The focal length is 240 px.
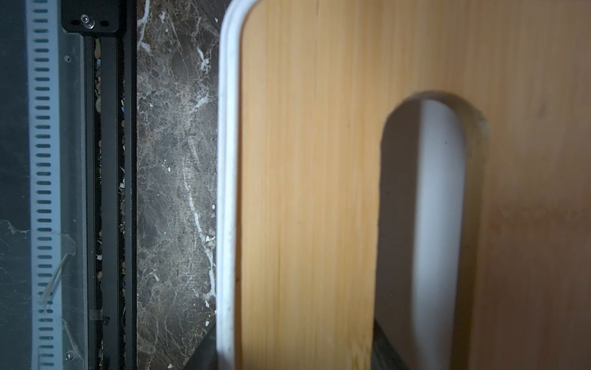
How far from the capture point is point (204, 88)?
312mm

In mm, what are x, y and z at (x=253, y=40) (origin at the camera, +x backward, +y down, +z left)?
(-70, -39, 12)

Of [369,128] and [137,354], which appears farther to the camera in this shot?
[137,354]

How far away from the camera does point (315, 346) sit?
74 mm

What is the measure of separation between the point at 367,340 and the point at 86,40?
426 mm

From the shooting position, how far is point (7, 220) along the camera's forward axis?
301 millimetres

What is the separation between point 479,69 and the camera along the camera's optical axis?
0.072 metres

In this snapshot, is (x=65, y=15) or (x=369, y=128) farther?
(x=65, y=15)

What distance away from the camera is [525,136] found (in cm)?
7.5

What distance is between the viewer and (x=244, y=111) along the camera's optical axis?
72 mm

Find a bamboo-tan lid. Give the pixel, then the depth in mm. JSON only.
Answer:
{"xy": [308, 190], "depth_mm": 72}

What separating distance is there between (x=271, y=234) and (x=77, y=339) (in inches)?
15.80

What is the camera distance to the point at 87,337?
0.308 m

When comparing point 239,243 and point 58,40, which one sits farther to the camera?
point 58,40

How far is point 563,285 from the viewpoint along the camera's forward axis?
76 mm

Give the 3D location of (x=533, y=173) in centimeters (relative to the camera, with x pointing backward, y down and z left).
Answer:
(-7.6, -0.3, -7.4)

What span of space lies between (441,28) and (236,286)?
0.093 meters

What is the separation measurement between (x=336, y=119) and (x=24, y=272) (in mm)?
447
